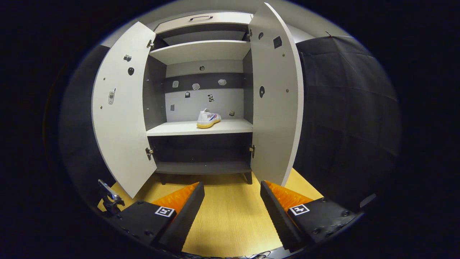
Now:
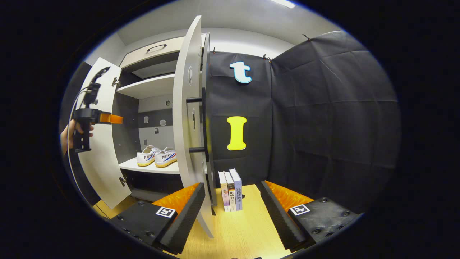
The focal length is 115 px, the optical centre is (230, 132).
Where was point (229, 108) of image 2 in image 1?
hidden
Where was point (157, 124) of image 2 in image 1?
[189, 88]
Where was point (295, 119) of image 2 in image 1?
[316, 97]
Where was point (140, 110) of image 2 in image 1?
[167, 76]
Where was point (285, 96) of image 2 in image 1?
[307, 76]
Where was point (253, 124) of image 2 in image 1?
hidden
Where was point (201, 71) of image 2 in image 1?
[256, 41]
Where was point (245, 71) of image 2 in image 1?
hidden
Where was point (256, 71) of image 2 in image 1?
hidden
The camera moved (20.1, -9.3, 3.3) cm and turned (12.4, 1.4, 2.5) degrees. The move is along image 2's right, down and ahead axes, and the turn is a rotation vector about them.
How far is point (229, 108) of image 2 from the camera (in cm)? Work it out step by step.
Same point in image 1: hidden, so can't triangulate
Depth by eye ≈ 90.5 cm
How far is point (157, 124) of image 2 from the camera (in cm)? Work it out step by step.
Same point in image 1: (189, 88)
Lens distortion: too large to triangulate
Depth by eye ≈ 64.1 cm
